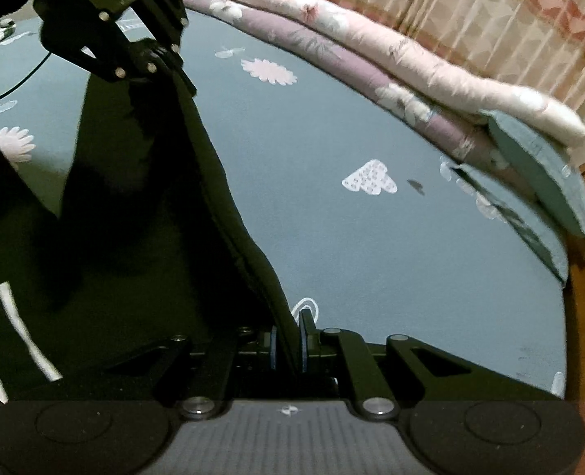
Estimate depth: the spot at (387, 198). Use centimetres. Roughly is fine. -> I'd say 46 cm.
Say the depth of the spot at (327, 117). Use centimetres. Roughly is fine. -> Depth: 58 cm.
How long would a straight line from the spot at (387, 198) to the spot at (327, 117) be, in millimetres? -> My estimate is 230 mm.
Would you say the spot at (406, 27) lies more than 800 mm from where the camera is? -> Yes.
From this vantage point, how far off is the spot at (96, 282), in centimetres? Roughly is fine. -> 19 cm or so.
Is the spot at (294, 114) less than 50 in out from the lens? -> Yes.
